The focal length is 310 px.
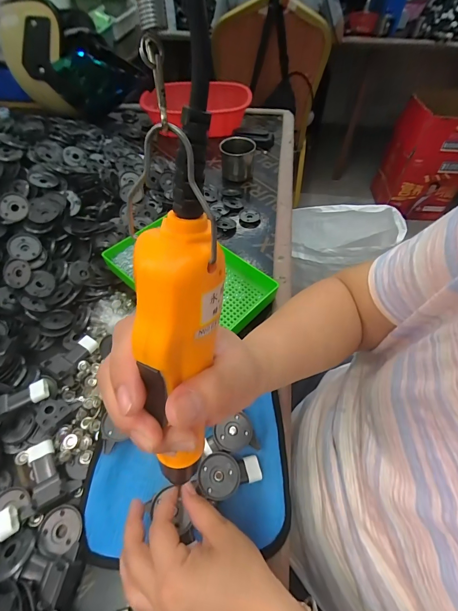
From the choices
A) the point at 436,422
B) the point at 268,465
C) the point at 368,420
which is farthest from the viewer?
the point at 268,465

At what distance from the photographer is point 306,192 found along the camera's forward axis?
2.125 m

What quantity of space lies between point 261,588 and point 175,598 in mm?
59

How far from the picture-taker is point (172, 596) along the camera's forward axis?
20.5 centimetres

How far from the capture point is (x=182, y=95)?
936 millimetres

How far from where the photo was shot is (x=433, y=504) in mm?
210

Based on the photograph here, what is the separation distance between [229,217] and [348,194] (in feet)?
6.387

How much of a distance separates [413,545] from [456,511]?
1.88 inches

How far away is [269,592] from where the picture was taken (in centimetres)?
21.4

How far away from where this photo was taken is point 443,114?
1.476m

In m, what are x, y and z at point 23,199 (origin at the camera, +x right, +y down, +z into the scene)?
(-0.306, -0.157, 0.454)

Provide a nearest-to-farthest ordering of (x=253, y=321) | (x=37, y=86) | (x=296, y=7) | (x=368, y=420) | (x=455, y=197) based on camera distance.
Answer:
(x=368, y=420), (x=253, y=321), (x=37, y=86), (x=296, y=7), (x=455, y=197)

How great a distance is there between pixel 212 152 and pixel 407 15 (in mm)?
2135

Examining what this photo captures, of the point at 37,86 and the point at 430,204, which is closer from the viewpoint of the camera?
the point at 37,86

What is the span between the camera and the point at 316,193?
2.148 metres

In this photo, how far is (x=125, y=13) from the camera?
1.255 metres

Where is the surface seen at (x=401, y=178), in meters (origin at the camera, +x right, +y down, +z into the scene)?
(1.018, -0.748, 1.803)

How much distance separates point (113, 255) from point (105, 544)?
1.226 ft

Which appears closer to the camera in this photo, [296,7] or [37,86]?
[37,86]

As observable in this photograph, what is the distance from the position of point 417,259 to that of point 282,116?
814mm

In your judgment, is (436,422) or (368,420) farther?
(368,420)

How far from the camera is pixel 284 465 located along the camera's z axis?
0.332m

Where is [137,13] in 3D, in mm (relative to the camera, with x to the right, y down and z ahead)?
(-387, -1234, 1293)
